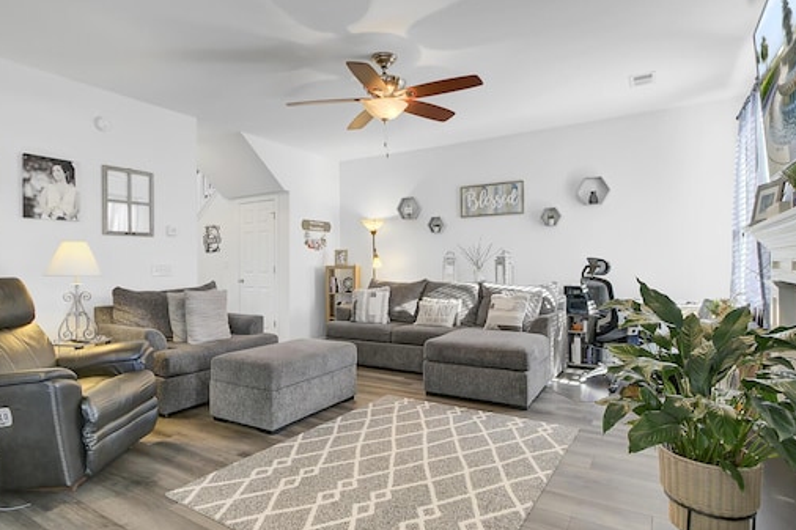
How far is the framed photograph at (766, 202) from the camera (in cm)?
285.7
